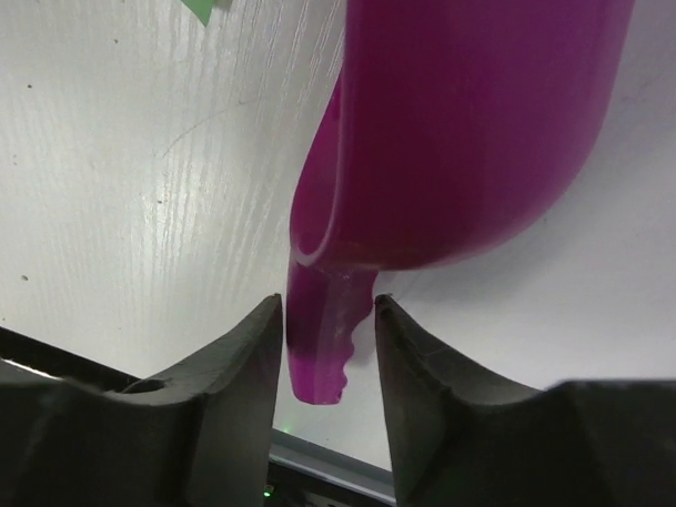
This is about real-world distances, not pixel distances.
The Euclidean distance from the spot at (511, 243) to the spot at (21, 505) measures 4.9 inches.
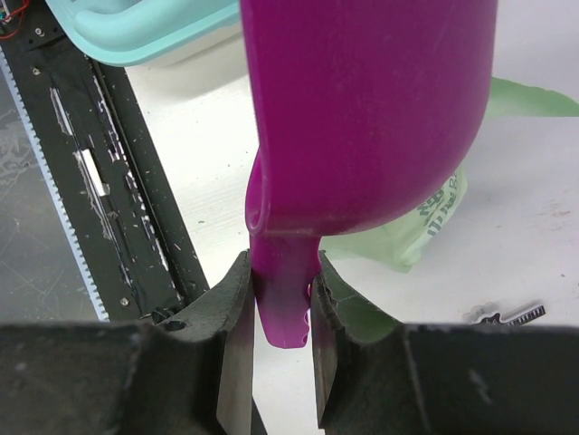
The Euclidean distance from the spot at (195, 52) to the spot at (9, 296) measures 17.7 inches.
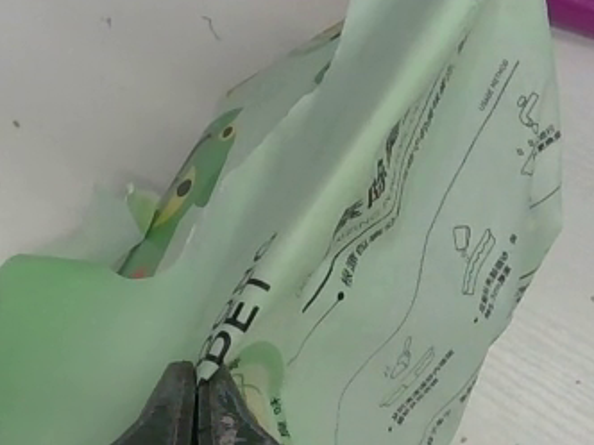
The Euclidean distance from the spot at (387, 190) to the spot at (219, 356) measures 2.9 inches.
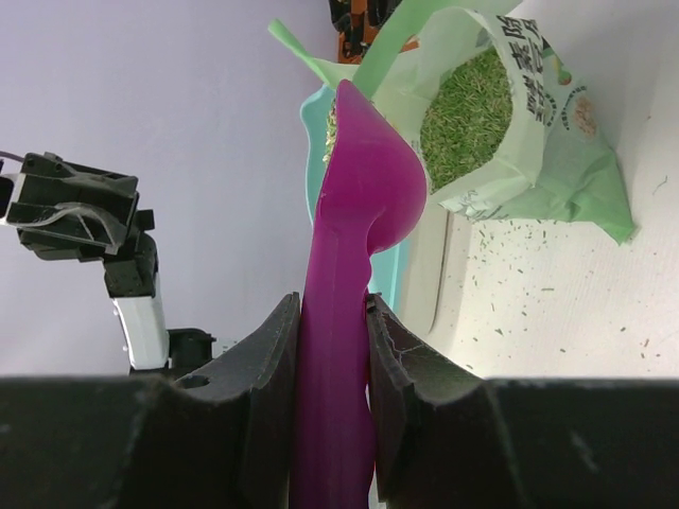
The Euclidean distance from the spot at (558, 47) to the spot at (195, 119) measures 29.7 inches.
